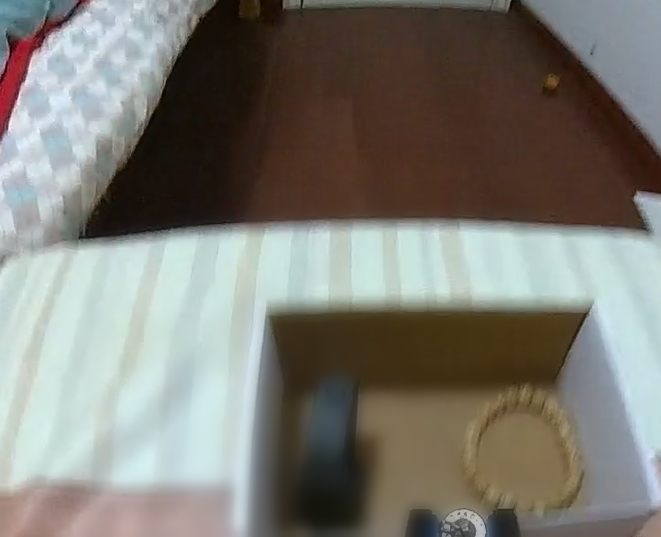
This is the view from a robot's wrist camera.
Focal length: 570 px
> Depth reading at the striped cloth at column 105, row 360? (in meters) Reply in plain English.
Depth: 0.35 metres.
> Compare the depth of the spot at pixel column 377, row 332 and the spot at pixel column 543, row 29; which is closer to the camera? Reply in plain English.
The nearer one is the spot at pixel column 377, row 332.
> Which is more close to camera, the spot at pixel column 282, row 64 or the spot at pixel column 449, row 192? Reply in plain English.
The spot at pixel column 449, row 192 is closest.
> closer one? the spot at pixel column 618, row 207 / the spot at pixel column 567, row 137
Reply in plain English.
Looks like the spot at pixel column 618, row 207.
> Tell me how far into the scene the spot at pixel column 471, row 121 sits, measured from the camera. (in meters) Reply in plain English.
1.43 metres, roughly.
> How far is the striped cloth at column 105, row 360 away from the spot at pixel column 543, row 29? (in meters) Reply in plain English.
I'd say 2.03 metres.
